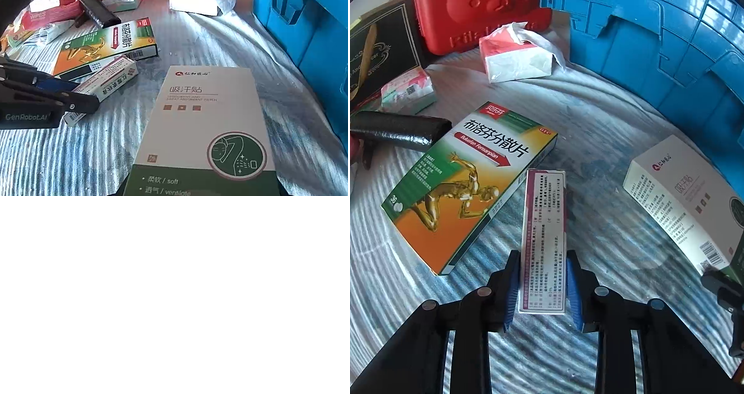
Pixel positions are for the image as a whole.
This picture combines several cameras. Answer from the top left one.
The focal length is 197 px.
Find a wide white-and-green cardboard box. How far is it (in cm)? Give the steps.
Location: (201, 151)
Edges: (138, 151), (272, 157)
Size in pixels = sqrt((272 - 138)**2 + (157 - 151)**2) = 134 px
Real size ~ 7.5 cm
Distance from the camera = focal length * real size / size in pixels = 197 * 7.5 / 134 = 11.0 cm
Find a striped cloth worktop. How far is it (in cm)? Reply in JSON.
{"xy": [42, 180], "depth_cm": 14.1}
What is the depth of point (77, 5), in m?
0.277
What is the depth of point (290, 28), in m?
0.213
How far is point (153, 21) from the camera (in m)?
0.286
